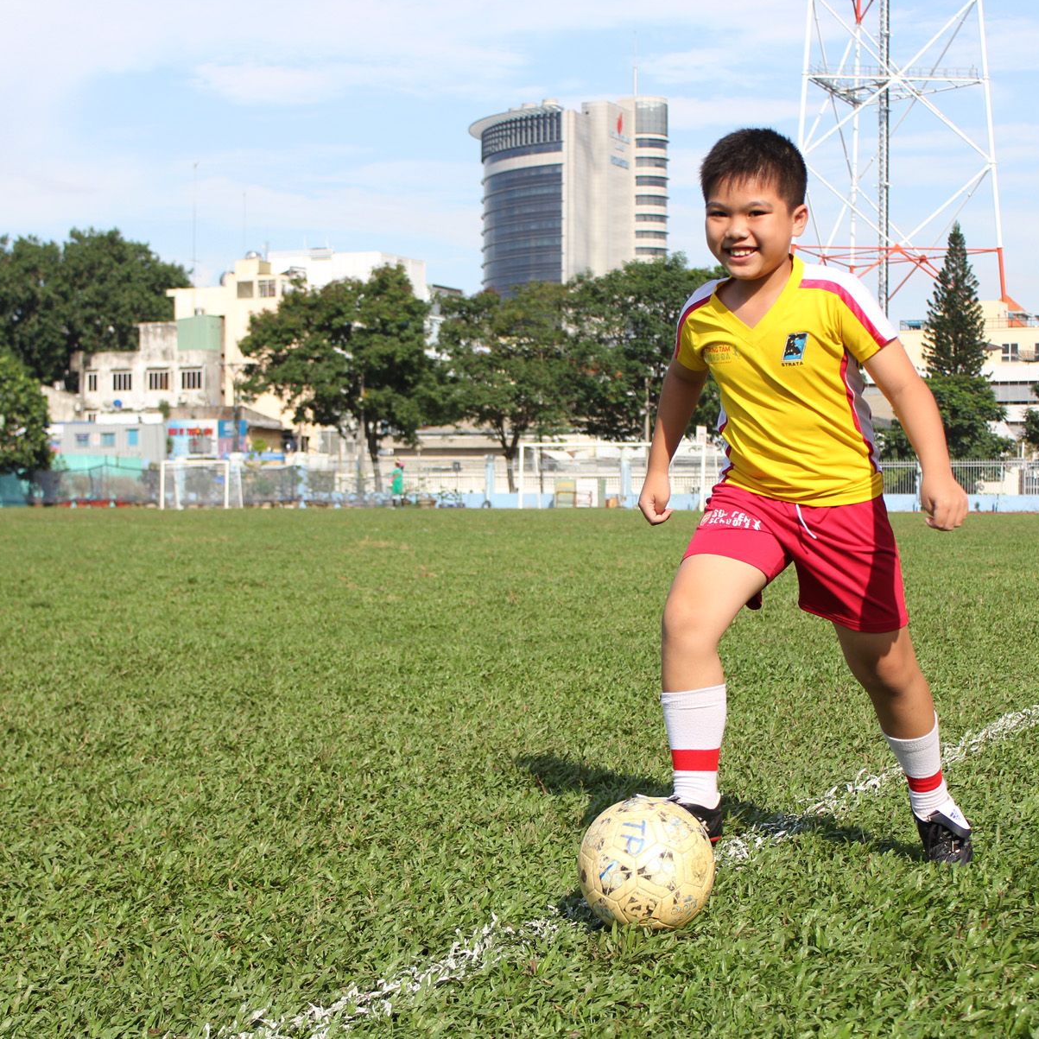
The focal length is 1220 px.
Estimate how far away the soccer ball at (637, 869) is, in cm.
261.1
